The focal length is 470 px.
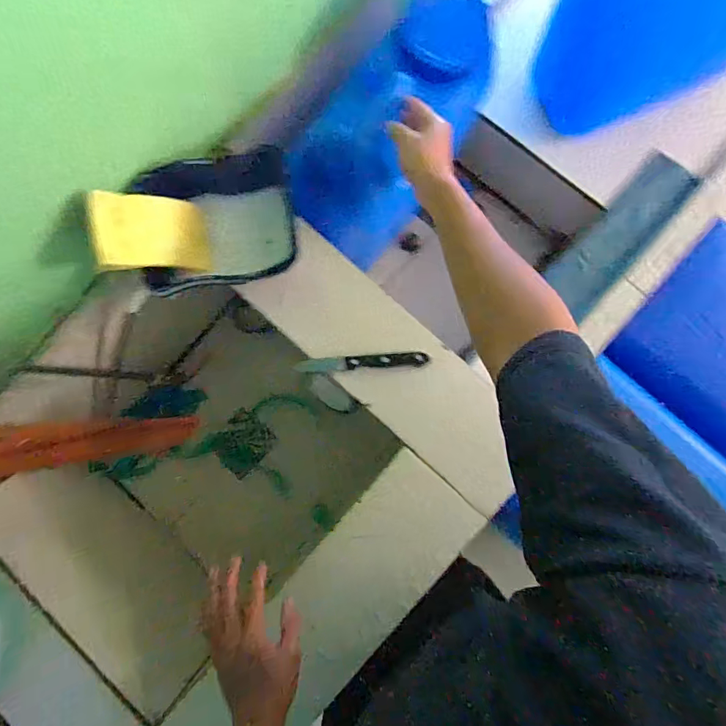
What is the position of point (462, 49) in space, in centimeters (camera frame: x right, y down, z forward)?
(14.3, -45.1, 67.0)

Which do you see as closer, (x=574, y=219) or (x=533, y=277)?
(x=533, y=277)

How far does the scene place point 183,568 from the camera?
0.938 m

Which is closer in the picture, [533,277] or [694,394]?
[533,277]

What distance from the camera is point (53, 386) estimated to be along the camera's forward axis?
0.758 meters

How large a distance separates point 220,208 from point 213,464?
0.585m

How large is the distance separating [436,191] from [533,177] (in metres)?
0.605

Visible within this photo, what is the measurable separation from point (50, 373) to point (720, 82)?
46.23 inches

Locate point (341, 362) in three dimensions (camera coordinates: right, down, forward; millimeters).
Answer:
(-28, 0, 622)

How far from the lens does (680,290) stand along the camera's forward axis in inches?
38.08

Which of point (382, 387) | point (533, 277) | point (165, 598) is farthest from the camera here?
point (165, 598)

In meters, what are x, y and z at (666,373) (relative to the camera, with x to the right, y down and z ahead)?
(0.682, 0.023, 1.046)

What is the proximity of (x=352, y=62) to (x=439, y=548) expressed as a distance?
72.1cm

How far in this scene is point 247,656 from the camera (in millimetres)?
472

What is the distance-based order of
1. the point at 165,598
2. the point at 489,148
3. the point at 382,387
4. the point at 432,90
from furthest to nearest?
the point at 489,148, the point at 165,598, the point at 432,90, the point at 382,387

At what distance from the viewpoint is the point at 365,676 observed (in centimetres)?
58.3

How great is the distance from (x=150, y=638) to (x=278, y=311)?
676 mm

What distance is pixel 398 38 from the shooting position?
2.249 feet

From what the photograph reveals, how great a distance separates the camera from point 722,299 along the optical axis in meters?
0.924

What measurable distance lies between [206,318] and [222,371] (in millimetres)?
120

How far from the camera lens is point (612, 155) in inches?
32.22

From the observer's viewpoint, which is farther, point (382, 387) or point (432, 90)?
point (432, 90)

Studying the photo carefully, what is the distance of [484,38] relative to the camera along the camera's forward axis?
0.653m
